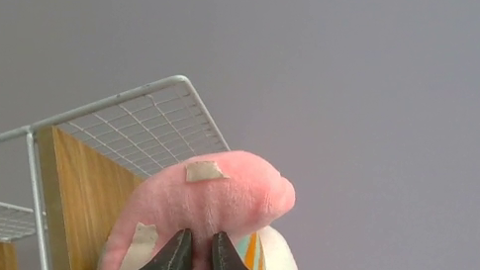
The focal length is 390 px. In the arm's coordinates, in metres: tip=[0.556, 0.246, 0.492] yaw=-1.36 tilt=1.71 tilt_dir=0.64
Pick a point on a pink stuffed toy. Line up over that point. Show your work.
Pink stuffed toy: at (230, 192)
Where the gripper would land: (200, 239)
Error right in the image ≈ -0.012 m, after correcting for the viewing angle (in raw pixels, the point is right of the landing spot)
Error up in the image ≈ 0.005 m
Image right, in the arm's axes = (cos(yaw), sin(yaw)) = (cos(-1.36), sin(-1.36)) = (0.209, -0.978)
Image up, in the arm's axes = (-sin(yaw), cos(yaw)) = (0.978, 0.209)
Move = error right × image right + error up × image up = -0.012 × (0.209, -0.978) + 0.005 × (0.978, 0.209) = (0.002, 0.013) m
New position = tip + move = (0.556, 0.246) + (0.002, 0.013) = (0.558, 0.259) m
Distance to move = √(0.002² + 0.013²) = 0.013 m
Lined up already (within 0.02 m)? 0.013 < 0.02, so yes
